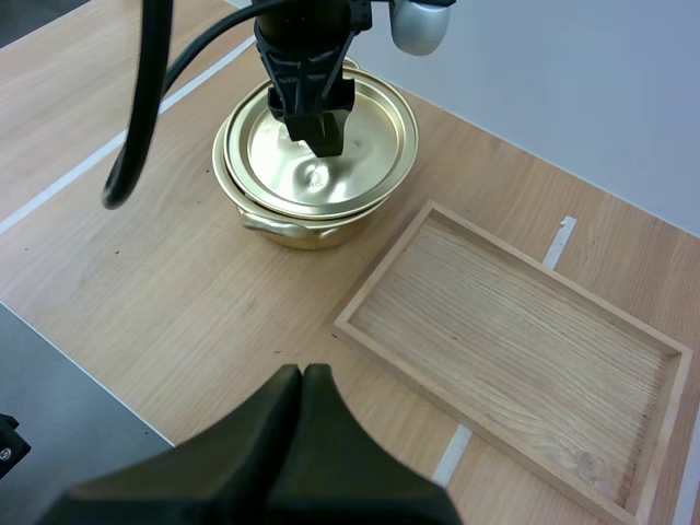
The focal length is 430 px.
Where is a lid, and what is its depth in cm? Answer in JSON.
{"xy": [276, 170], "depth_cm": 35.6}
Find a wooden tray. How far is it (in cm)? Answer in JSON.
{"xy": [570, 385], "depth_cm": 35.0}
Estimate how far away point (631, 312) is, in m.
0.395
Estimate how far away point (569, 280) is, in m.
0.381
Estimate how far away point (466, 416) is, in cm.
32.2
